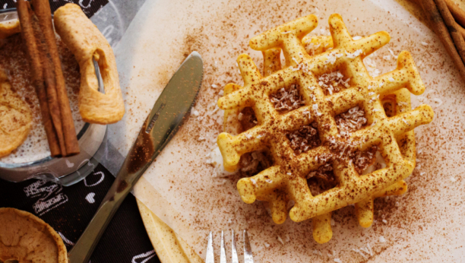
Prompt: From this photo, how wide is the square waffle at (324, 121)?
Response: ~4.6 inches

